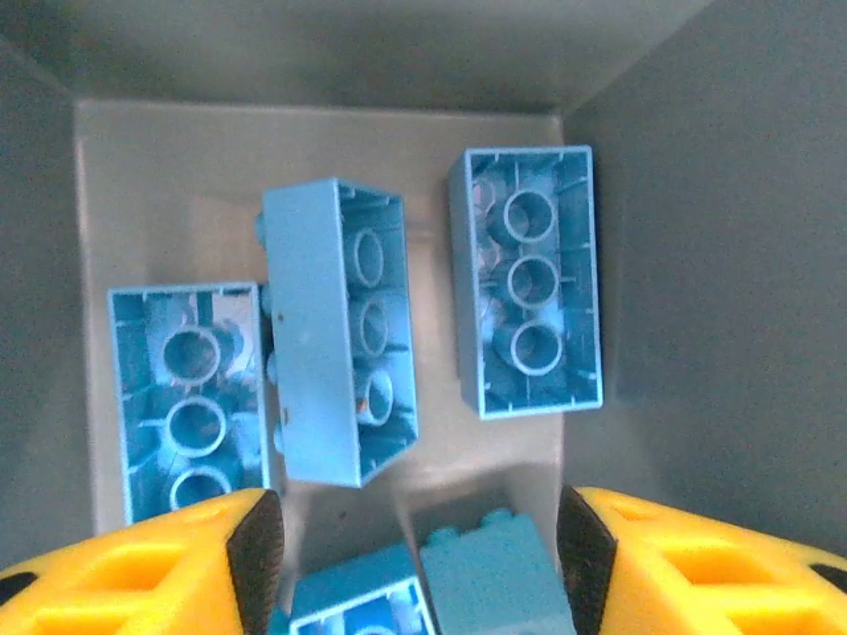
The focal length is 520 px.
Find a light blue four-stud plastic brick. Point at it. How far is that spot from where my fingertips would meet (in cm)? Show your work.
Where the fingertips would meet: pixel (420, 515), depth ≈ 9.3 cm
Light blue four-stud plastic brick: pixel (522, 201), depth ≈ 14.0 cm
Ahead = object depth - fingertip depth = 14.0 - 9.3 = 4.7 cm
Right of the fingertips ≈ 2.8 cm
Down from the fingertips ≈ -6.7 cm
Total distance = √(ahead² + right² + down²) = √(4.7² + 2.8² + (-6.7)²) = 8.6 cm
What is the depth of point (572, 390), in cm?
13.9
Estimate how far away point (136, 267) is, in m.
0.132
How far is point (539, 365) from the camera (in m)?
0.138
